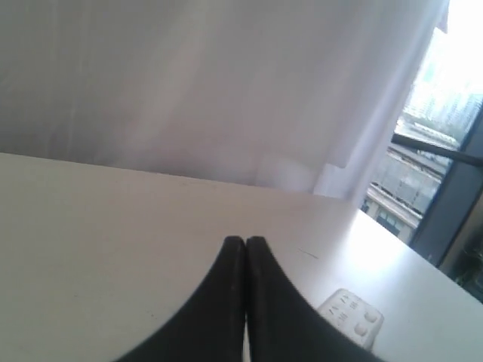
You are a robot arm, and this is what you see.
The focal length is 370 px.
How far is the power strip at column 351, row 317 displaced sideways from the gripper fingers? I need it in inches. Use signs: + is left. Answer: -5.1
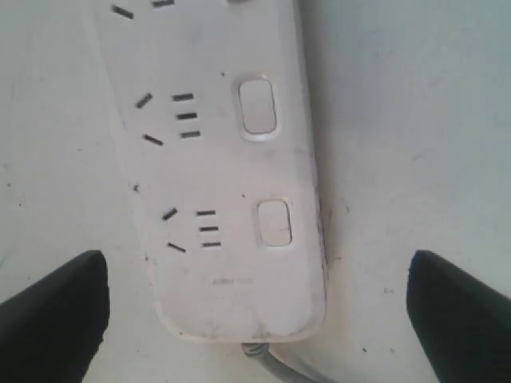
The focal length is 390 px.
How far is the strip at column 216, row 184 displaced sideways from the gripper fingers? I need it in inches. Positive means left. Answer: 0.6
